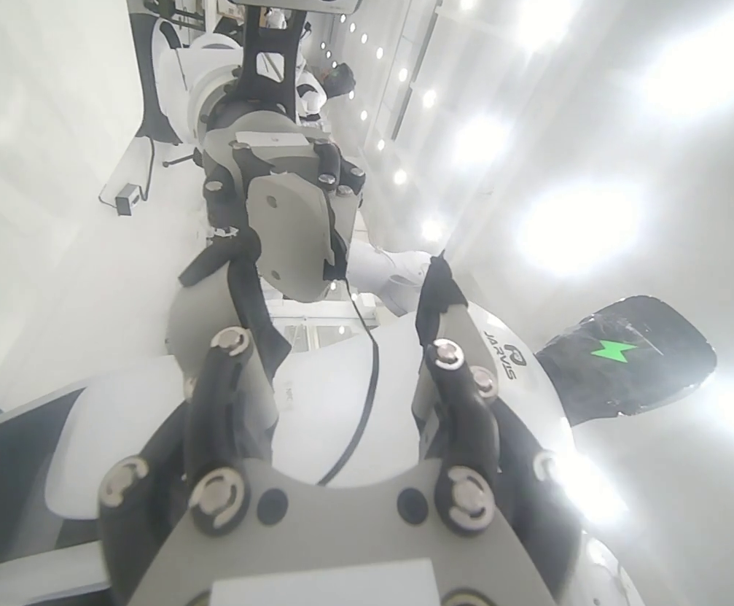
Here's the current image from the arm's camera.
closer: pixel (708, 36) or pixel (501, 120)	Pixel (708, 36).
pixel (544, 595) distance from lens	0.05 m.
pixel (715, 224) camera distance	2.87 m.
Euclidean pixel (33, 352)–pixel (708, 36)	5.28 m.
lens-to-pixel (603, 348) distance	0.55 m.
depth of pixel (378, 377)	0.44 m.
